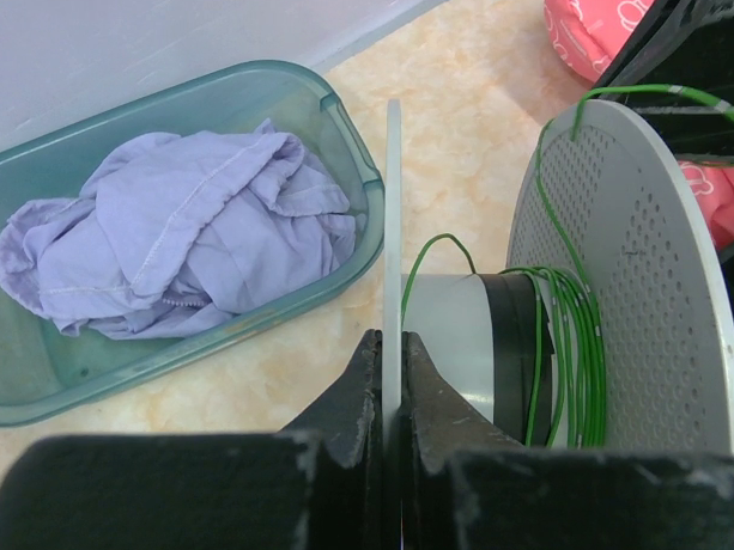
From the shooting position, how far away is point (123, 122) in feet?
1.579

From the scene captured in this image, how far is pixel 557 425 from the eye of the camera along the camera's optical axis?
0.145 metres

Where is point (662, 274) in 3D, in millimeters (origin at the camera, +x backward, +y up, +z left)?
(-113, 0, -67)

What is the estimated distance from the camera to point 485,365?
0.498 ft

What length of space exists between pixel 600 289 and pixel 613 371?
0.077 feet

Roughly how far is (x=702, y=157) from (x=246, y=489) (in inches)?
8.61

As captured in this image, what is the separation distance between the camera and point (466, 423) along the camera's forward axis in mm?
82

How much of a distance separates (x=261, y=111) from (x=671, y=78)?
40.4 cm

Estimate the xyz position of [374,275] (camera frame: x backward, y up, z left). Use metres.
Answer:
(-0.476, -0.001, -0.007)

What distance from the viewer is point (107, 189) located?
0.425 m

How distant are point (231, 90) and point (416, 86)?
196 mm

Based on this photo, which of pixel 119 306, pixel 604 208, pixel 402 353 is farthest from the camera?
pixel 119 306

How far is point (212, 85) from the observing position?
0.483 metres

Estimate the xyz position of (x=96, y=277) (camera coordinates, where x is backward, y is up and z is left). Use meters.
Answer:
(-0.422, -0.002, 0.215)

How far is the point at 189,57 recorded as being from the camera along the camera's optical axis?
1.689 ft

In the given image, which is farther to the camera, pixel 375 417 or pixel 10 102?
pixel 10 102

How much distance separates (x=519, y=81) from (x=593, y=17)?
120 mm

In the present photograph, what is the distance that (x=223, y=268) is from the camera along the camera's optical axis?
42.8 centimetres

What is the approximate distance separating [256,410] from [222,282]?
0.364 ft

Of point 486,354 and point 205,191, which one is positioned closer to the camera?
point 486,354

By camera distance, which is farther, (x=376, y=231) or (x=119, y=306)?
(x=119, y=306)

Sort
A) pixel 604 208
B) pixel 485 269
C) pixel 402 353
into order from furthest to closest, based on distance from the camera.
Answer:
pixel 485 269 → pixel 604 208 → pixel 402 353

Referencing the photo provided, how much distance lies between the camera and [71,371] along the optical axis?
18.41 inches
